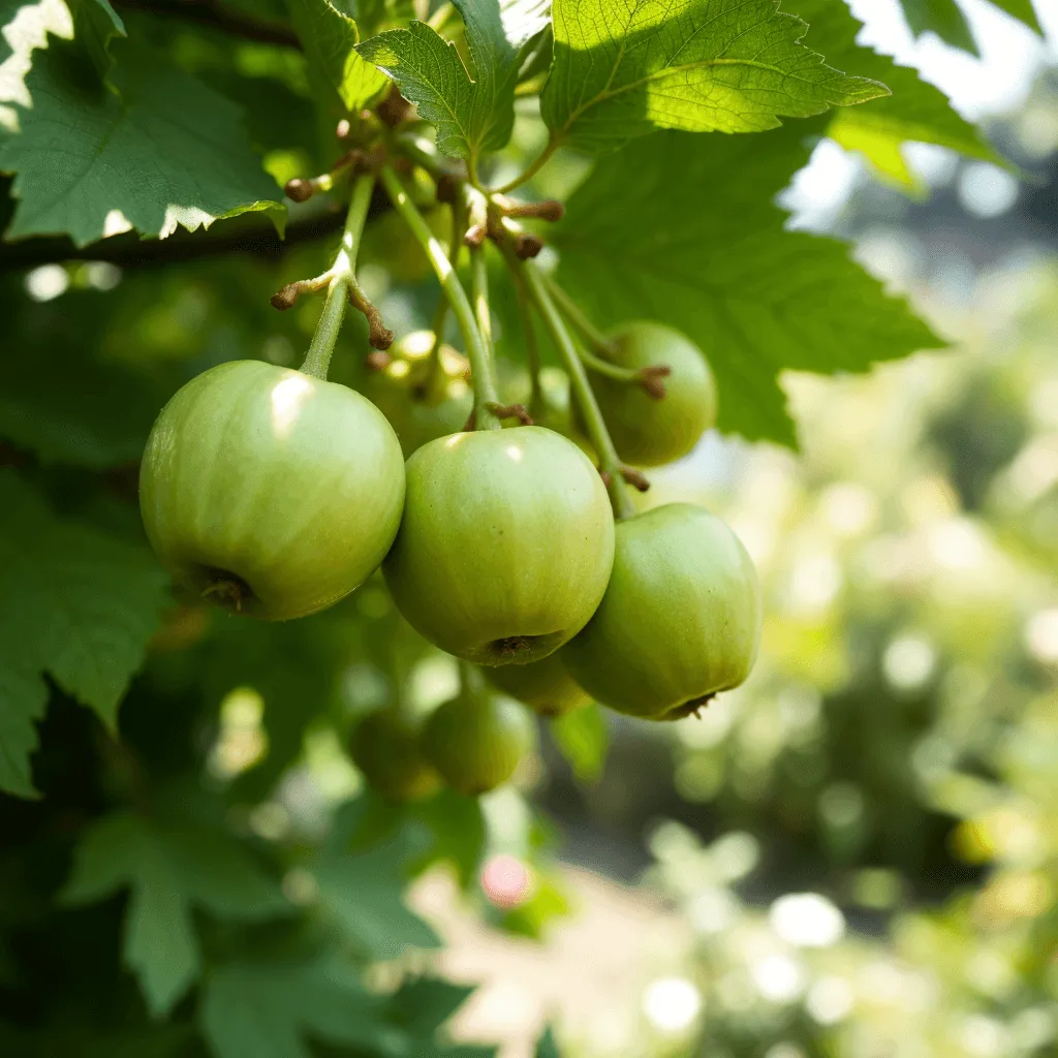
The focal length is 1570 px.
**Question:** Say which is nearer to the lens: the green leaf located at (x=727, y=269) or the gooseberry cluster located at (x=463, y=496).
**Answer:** the gooseberry cluster

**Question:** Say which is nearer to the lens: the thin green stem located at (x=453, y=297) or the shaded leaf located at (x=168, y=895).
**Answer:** the thin green stem

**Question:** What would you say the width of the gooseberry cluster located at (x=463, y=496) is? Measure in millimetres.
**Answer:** roughly 57 mm

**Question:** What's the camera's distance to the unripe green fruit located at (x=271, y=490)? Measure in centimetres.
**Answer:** That's 13.5 cm.

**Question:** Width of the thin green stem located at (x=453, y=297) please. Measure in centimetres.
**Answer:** I'd put it at 0.2 cm.

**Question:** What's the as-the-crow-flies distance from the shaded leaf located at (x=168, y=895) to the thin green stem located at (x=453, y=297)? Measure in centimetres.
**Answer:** About 12.7 cm, straight-line.

